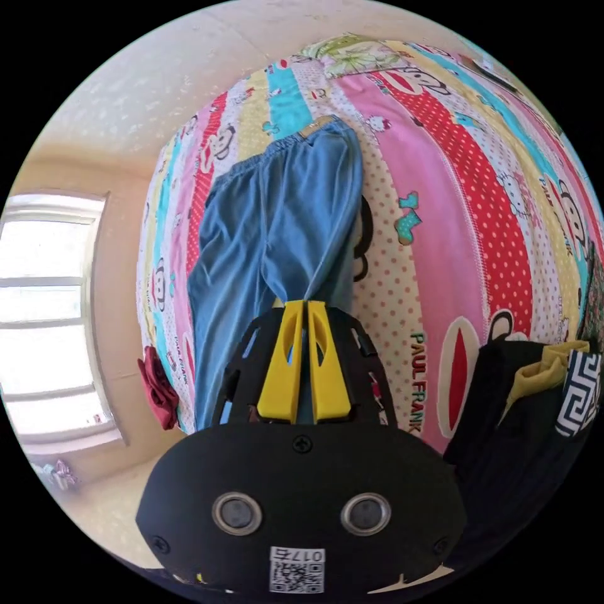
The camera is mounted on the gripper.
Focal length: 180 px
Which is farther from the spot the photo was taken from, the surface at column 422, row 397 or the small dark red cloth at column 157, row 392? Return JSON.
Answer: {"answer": "small dark red cloth at column 157, row 392"}
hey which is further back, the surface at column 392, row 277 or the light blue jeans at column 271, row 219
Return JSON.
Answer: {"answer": "light blue jeans at column 271, row 219"}
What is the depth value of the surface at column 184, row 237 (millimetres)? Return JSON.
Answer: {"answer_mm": 436}
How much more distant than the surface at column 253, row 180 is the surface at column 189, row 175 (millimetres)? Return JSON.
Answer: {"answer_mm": 159}
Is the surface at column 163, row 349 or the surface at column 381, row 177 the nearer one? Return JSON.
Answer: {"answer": "surface at column 381, row 177"}
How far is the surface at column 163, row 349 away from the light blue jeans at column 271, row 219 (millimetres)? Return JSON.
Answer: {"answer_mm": 634}
